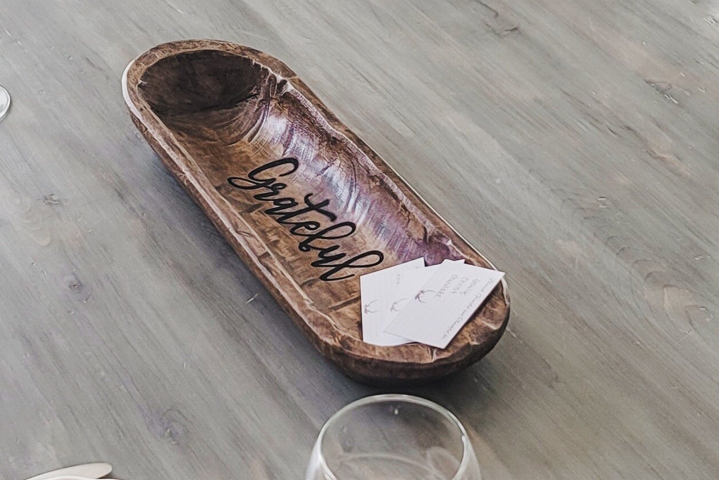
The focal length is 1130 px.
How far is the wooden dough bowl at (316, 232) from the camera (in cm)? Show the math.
Opposite edges: (144, 52), (469, 365)
Physical size ≈ 37.7 cm
Size in the image = sqrt((469 - 144)^2 + (365 - 52)^2) = 451 px
Distance = focal length * physical size / size in the image = 1130 * 37.7 / 451 = 94.5 cm
